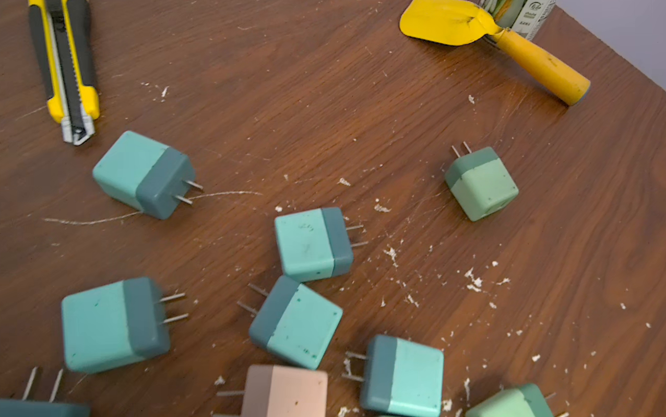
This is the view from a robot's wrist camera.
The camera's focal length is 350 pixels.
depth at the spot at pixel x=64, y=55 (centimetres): 29
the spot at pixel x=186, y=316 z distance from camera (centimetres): 22
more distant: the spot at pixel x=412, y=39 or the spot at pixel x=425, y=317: spot at pixel x=412, y=39
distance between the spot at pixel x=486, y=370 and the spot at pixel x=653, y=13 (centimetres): 47
